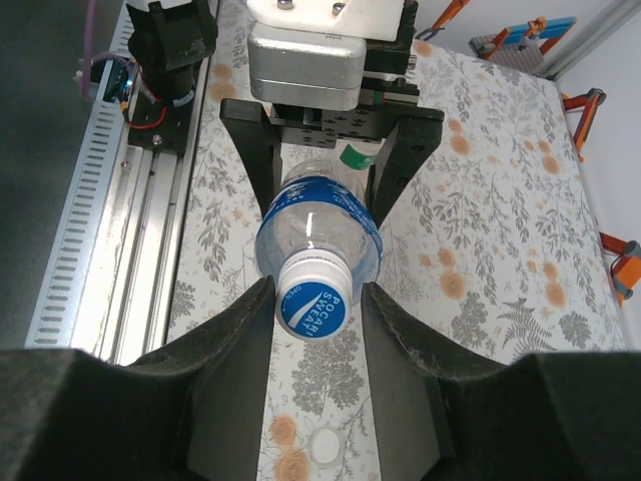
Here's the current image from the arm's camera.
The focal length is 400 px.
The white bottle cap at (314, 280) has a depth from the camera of 14 centimeters.
